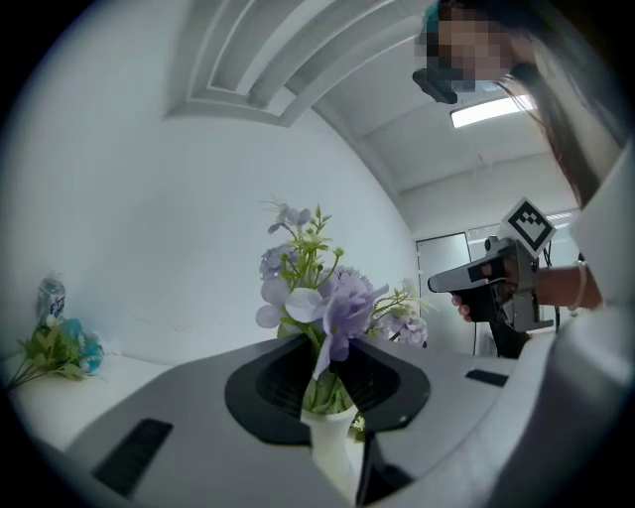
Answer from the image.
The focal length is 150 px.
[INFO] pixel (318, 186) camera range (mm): 878
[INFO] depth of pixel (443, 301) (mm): 2046
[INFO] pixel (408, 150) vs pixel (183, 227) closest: pixel (183, 227)
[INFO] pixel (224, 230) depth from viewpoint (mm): 480
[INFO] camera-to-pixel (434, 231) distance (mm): 2280
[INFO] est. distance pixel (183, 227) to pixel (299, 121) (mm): 1026
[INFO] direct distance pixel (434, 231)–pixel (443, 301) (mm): 1215
